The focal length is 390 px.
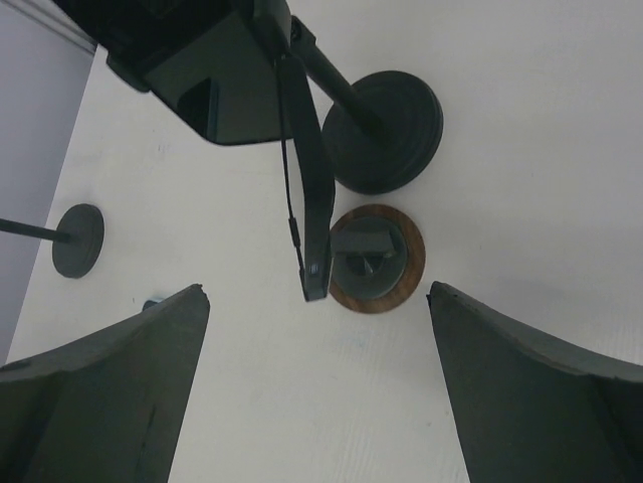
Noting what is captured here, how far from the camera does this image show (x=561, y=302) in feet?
0.843

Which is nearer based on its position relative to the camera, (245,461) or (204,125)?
(204,125)

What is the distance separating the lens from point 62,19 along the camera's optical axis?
2.233 feet

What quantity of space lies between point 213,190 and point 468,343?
39.3 centimetres

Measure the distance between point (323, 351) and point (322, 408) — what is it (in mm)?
46

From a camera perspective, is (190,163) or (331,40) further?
(190,163)

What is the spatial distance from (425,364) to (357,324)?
64 millimetres

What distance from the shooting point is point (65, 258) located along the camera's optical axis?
22.39 inches

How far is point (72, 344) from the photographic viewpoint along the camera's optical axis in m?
0.090

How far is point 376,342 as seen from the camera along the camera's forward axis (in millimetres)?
317

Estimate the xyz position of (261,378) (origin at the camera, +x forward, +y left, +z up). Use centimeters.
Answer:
(36.8, 5.7, -12.4)

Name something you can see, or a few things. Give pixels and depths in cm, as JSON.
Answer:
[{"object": "central black-disc stand", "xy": [387, 136], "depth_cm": 33.0}]

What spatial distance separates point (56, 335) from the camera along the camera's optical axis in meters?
0.572

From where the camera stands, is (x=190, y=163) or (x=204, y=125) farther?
(x=190, y=163)

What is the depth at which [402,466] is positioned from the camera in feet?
0.944

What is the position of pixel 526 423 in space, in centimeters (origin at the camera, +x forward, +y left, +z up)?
(7.9, -4.2, -3.6)

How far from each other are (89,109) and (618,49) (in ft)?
2.356

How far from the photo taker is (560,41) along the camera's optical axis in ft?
0.950
